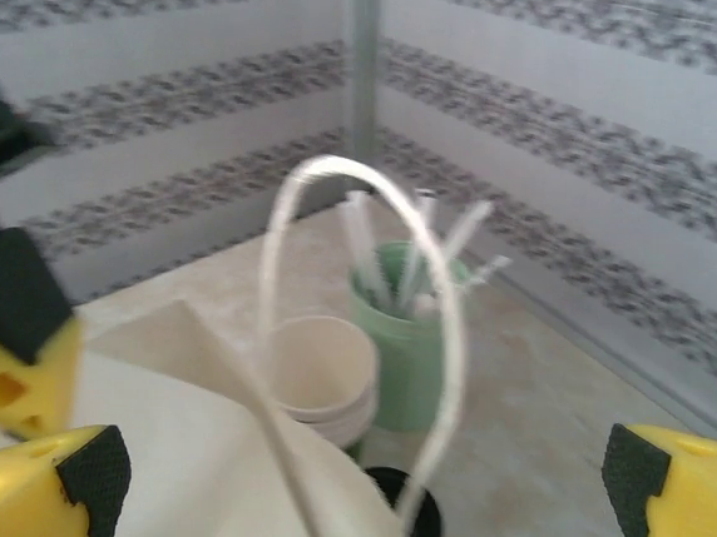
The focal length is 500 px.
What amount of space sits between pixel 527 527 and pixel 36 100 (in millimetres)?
636

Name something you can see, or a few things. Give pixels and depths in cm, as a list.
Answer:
- mint-green straw holder (405, 347): 40.2 cm

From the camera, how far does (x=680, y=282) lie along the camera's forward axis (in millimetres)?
484

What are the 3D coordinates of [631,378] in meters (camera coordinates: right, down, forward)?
(0.309, 0.125, 0.552)

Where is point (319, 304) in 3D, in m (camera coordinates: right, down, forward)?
(-0.049, 0.045, 0.621)

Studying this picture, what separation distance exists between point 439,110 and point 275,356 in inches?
17.26

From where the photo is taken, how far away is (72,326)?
0.518 feet

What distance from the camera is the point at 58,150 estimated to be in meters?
0.560

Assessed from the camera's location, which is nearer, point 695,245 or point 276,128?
point 695,245

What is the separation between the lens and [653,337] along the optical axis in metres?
0.530

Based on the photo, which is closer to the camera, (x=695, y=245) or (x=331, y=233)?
(x=695, y=245)

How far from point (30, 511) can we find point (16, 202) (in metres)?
0.612

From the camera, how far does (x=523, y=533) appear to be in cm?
41.1

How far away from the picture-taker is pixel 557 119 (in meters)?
0.527

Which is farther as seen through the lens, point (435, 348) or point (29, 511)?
point (435, 348)

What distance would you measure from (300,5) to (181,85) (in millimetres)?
188

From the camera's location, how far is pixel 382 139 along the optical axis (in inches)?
31.33

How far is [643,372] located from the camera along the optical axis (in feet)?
1.812
